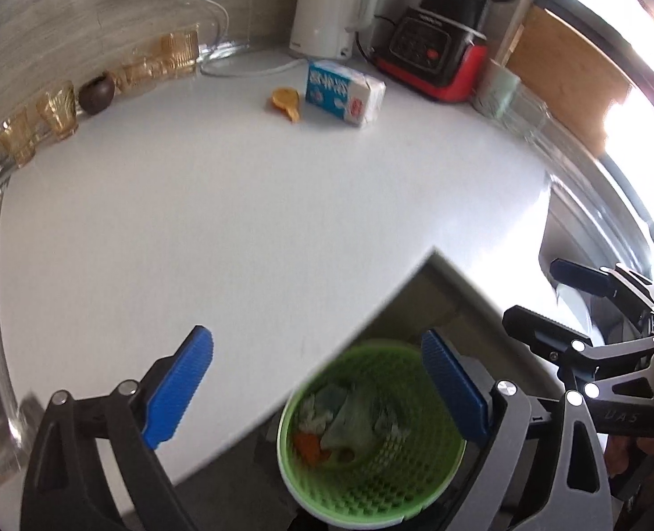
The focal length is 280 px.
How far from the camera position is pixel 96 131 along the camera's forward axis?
0.899 ft

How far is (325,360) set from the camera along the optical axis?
185 millimetres

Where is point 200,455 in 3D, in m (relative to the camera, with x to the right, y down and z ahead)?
(-0.081, 0.126, 0.135)

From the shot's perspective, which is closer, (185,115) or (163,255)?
(163,255)

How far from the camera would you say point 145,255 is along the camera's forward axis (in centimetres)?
19.8

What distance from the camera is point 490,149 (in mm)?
413

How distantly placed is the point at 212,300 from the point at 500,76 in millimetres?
688

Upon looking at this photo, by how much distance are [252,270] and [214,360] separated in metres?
0.076

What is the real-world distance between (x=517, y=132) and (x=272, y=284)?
26.70 inches

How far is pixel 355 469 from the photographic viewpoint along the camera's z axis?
0.458 meters

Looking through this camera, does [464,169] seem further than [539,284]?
Yes

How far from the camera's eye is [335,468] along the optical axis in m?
0.460

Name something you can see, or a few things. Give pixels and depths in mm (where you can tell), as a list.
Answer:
- red appliance [433, 65]: 409 mm
- blue-and-white carton [345, 93]: 315 mm
- white kettle [327, 14]
- orange peel [287, 101]: 340 mm
- orange scrap [307, 444]: 457 mm

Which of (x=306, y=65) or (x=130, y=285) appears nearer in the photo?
(x=130, y=285)

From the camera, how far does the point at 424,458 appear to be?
35.1cm

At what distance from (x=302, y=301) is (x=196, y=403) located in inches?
4.29

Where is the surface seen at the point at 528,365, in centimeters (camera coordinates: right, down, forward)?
(23.7, 11.7, 24.2)

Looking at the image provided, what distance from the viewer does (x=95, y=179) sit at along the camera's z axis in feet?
0.752
